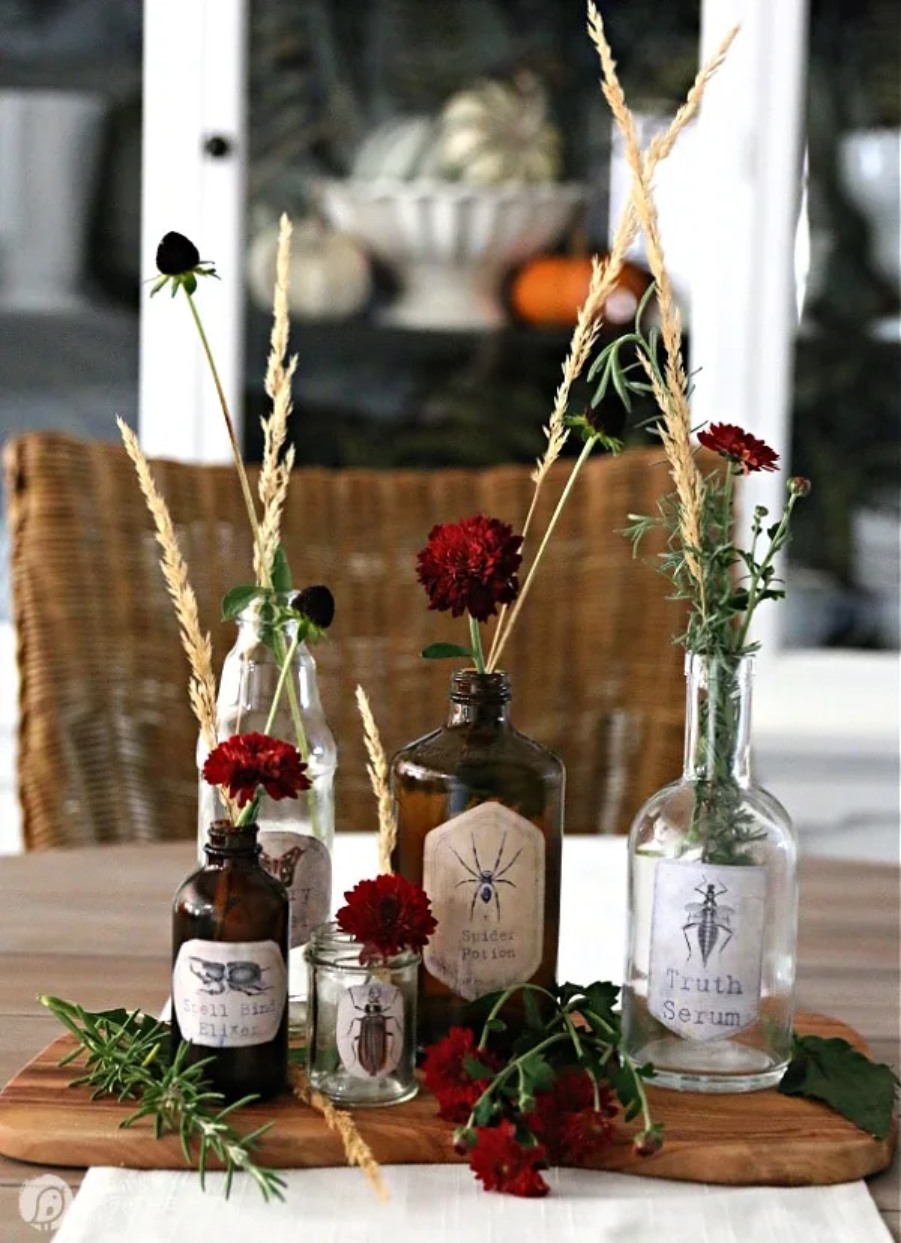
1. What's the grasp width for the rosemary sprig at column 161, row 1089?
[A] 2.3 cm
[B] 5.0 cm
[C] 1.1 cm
B
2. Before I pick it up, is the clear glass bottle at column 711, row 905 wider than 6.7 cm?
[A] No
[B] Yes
B
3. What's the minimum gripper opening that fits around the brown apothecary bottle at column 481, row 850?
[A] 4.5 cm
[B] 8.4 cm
B
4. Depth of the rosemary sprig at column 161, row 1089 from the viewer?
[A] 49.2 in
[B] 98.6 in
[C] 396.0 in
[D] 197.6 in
A
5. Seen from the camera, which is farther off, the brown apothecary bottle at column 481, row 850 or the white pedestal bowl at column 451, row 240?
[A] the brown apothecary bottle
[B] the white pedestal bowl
B
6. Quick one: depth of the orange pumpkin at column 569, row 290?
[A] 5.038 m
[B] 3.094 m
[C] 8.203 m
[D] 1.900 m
B
